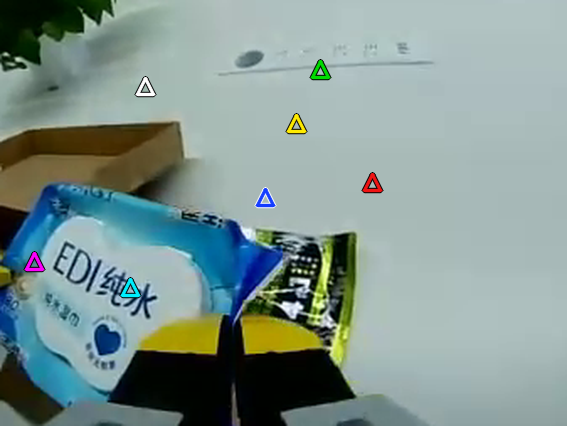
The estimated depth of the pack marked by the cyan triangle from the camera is 5.6 in.
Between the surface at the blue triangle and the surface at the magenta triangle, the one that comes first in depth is the surface at the magenta triangle.
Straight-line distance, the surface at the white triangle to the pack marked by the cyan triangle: 17.8 in.
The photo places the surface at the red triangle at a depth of 12.0 in.
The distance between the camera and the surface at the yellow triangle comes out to 14.5 in.
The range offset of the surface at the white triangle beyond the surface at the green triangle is 3.5 in.
